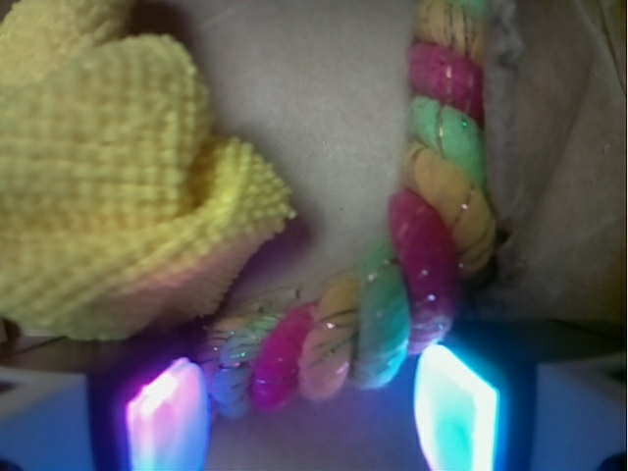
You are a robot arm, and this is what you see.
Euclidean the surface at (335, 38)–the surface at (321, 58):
0.2 inches.
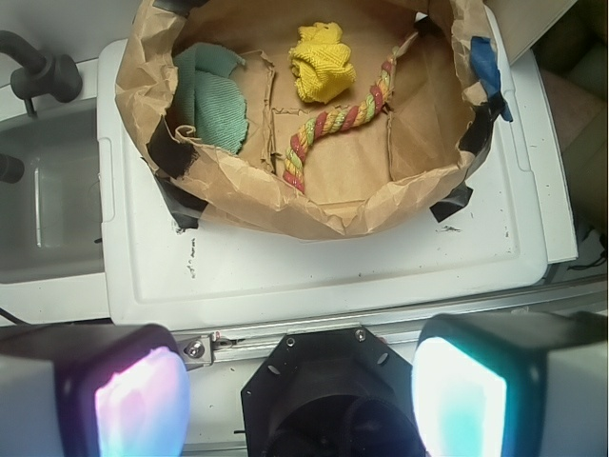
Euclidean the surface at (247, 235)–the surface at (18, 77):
11.6 inches.
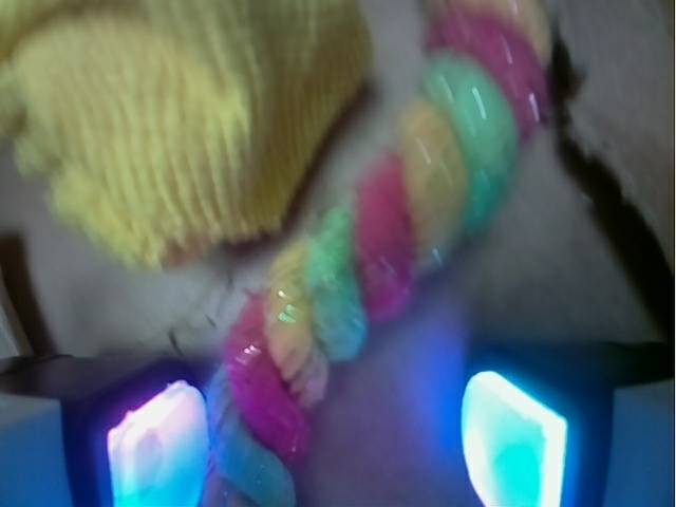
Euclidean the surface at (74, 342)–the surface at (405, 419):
2.6 inches.
